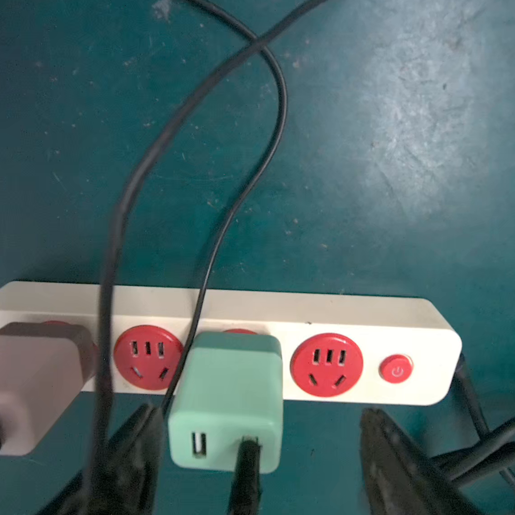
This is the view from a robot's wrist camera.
Input: Figure out the three-component gripper-frame offset to the mauve adapter at x=6, y=387.
Output: 9 centimetres left, 0 centimetres up and 1 centimetre forward, relative to the hand.
Input: How much does the wrist need to advance for the fingertips to be even with the cream power strip at x=351, y=317?
Output: That'd be 6 centimetres.
Input: So is the mint-green adapter at x=227, y=392 left of the fingers, or right of them?
Output: left
Input: The cream power strip at x=351, y=317 sideways from the fingers: how far?
Output: Just about 4 centimetres right.
